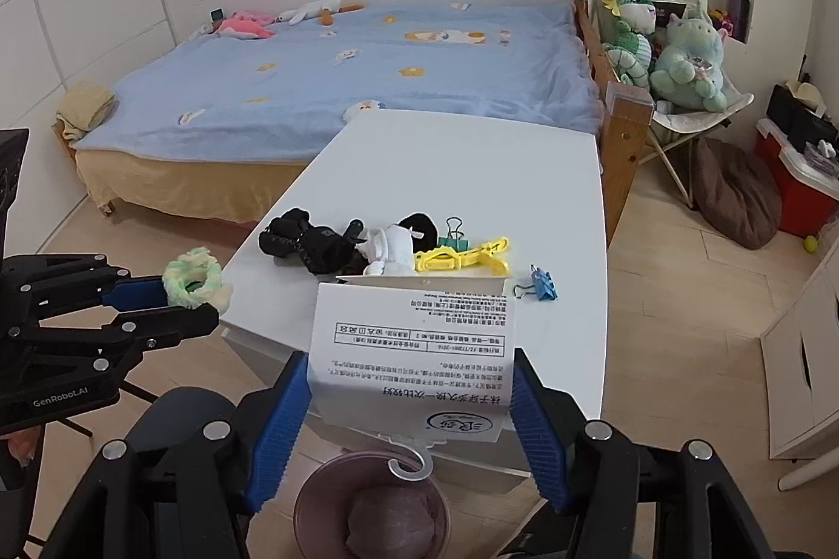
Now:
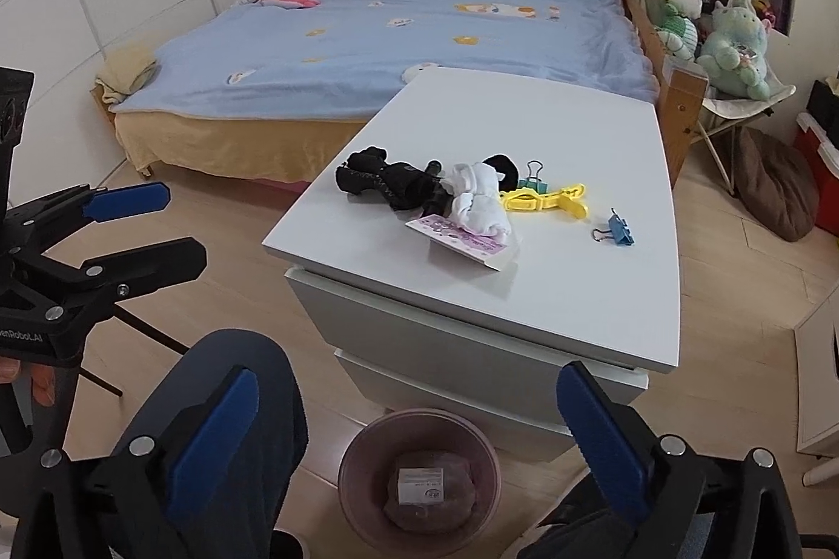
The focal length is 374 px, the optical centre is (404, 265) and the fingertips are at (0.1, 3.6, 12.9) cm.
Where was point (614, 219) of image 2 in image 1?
[536, 274]
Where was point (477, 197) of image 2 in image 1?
[388, 264]
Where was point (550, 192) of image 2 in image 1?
[469, 249]
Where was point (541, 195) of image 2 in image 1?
[460, 253]
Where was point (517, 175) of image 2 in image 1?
[435, 233]
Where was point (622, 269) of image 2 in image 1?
[546, 324]
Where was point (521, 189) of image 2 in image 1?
[439, 248]
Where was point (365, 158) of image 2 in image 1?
[286, 223]
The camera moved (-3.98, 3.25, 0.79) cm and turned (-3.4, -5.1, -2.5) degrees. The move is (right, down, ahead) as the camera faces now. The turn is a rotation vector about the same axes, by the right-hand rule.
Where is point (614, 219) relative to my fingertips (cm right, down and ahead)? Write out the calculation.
Match in image 1: (536, 274)
Lens distortion: too large to triangulate
Estimated depth ~ 26.7 cm
Right of the camera ~ 16.9 cm
Down from the camera ~ -3.7 cm
Offset = (right, down, depth) - fingertips = (16.9, -3.7, 26.7) - (0.1, 3.6, 12.9) = (16.8, -7.3, 13.8) cm
If I closed now, would that point be between the fingertips? no
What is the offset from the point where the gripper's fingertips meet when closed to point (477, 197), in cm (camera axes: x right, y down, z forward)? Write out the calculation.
Match in image 1: (388, 264)
Lens distortion: small
Corrected for the turn = (388, 264) rotated by (3.4, 5.1, 2.5) degrees = (422, 242)
Parallax in x = 422 - 477 = -55 px
Pixels from centre = 422 - 404 = 18 px
Depth = (focal length * move right - pixels from centre * move ahead) / parallax = (374 * (-3.98) - 18 * 0.79) / (-55) = (-1488.52 - 14.22) / (-55) = -1502.74 / (-55) = 27.3 cm
Right of the camera ~ 5.5 cm
Down from the camera ~ -5.1 cm
Offset = (right, down, depth) - fingertips = (5.5, -5.1, 27.3) - (0.1, 3.6, 12.9) = (5.4, -8.7, 14.4) cm
If I closed now, would that point be between the fingertips? no
